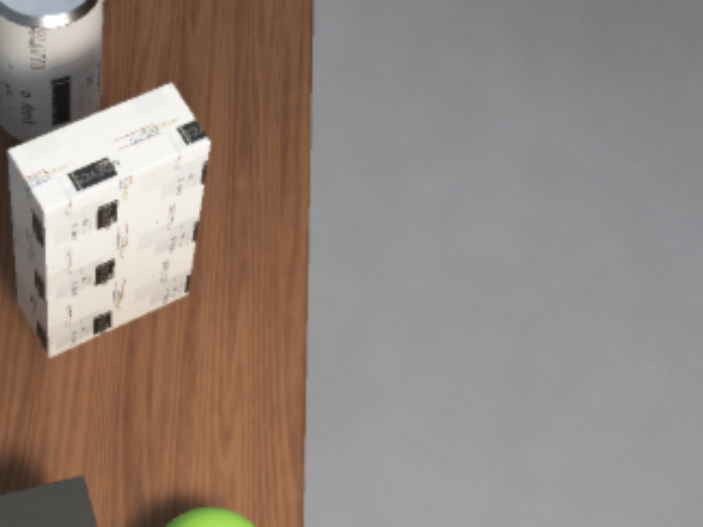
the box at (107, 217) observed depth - 74 cm
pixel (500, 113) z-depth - 182 cm
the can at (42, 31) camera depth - 80 cm
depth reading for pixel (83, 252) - 75 cm
